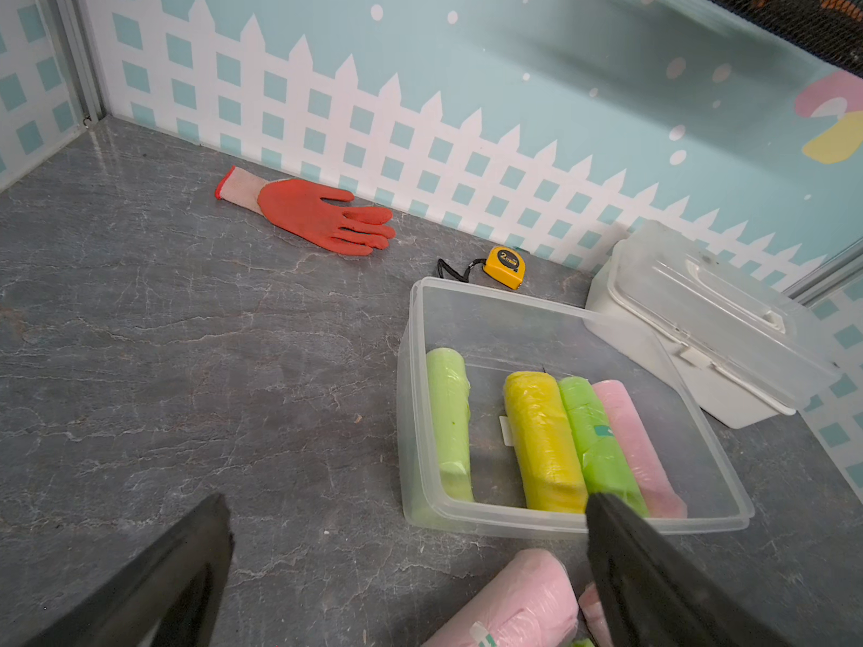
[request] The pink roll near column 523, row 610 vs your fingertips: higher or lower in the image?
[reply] The pink roll near column 523, row 610 is lower in the image.
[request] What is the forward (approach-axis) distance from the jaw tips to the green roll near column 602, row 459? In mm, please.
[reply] Roughly 181 mm ahead of the tips.
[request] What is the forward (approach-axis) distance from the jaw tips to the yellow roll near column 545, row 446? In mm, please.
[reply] Roughly 179 mm ahead of the tips.
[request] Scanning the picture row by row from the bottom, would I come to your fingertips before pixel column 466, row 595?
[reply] No.
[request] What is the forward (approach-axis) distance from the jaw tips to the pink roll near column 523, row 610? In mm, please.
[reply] Roughly 70 mm ahead of the tips.
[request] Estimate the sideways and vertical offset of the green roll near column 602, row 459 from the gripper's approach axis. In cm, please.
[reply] Move 18.5 cm right and 17.8 cm down.
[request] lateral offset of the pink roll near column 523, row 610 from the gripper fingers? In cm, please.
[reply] Estimate: 8.0 cm right.
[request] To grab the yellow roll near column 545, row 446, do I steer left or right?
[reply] I'm going with right.
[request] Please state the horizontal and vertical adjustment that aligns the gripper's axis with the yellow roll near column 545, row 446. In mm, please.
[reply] You'd move 127 mm right and 159 mm down.
